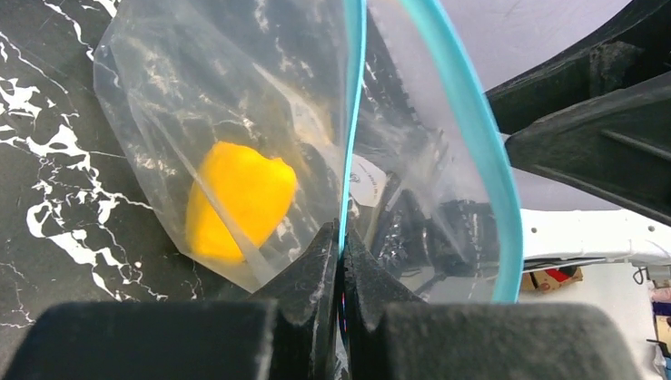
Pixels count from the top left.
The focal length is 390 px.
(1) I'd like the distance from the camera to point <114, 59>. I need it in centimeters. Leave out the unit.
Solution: 29.5
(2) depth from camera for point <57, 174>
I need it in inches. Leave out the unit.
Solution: 10.0
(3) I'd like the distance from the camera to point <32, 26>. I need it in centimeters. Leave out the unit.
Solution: 25.8
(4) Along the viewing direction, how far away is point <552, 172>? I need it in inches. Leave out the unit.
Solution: 5.8
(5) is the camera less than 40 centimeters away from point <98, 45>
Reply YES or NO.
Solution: YES
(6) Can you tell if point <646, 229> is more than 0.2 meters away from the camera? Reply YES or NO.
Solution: YES
